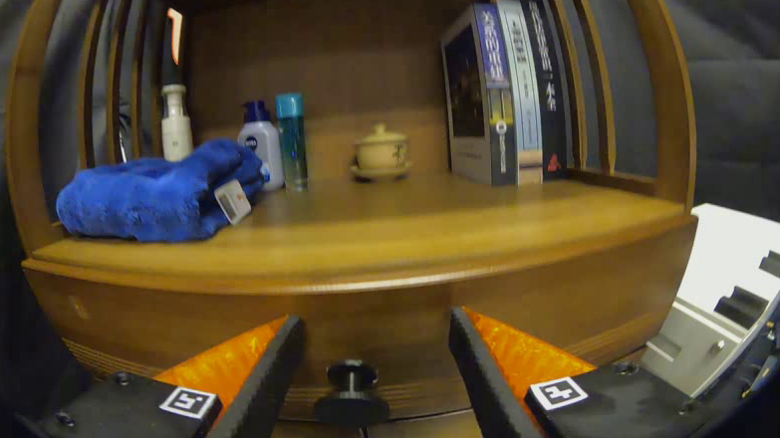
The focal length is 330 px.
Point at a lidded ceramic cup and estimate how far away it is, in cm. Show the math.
Location: (381, 153)
Edges: (354, 155), (408, 149)
Size in pixels = √((408 − 354)² + (155 − 149)²) = 54 px
Actual size ≈ 7.8 cm
Distance = focal length × actual size / size in pixels = 330 × 7.8 / 54 = 47.7 cm
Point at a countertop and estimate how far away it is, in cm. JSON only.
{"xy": [373, 231], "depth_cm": 22.9}
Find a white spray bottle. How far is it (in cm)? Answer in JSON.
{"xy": [175, 124], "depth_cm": 41.4}
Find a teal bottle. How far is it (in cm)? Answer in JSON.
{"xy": [292, 141], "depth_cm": 44.8}
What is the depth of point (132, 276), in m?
0.154
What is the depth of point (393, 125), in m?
0.534
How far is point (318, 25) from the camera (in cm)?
49.5
